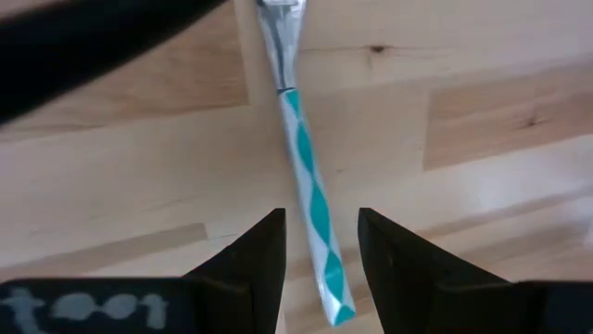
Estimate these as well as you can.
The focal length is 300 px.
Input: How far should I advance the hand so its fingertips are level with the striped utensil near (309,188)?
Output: around 0.5 inches
